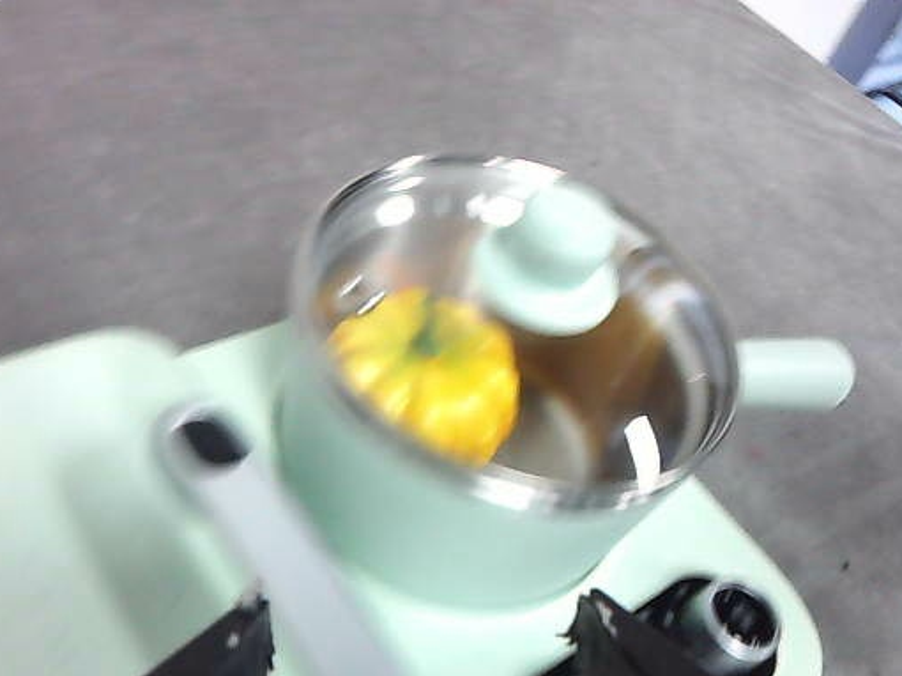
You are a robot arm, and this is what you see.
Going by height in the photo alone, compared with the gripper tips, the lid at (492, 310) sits higher.
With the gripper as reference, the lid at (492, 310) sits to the right.
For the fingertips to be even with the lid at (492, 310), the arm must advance 15.5 cm.
